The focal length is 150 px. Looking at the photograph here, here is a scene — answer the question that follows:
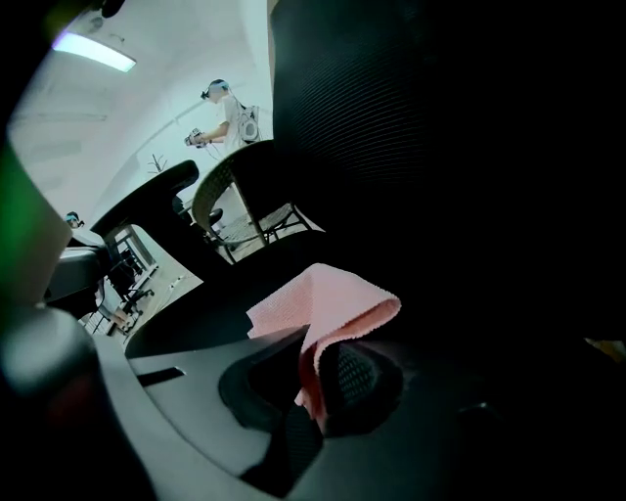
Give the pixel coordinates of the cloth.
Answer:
(316, 299)

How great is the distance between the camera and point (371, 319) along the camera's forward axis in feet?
0.296

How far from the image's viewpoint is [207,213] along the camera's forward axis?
1.593 feet

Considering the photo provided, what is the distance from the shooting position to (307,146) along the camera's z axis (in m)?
0.158

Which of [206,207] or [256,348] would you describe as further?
[206,207]

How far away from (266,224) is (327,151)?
533mm

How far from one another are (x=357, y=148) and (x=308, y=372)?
196 millimetres

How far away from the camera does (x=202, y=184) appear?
389 mm

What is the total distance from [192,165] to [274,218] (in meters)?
0.499

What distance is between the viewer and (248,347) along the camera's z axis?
6.4 cm

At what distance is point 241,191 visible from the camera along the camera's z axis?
1.496ft

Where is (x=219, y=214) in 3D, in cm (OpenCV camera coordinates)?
(-112.9, -42.5, 153.4)

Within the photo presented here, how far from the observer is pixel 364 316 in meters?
0.092

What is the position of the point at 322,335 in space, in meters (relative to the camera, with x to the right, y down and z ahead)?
(0.004, 0.057, 0.092)

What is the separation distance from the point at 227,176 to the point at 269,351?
52.4 cm

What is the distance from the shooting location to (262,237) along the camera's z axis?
0.589m

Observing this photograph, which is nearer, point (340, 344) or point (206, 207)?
point (340, 344)

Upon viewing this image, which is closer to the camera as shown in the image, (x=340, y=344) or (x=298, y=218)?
(x=340, y=344)
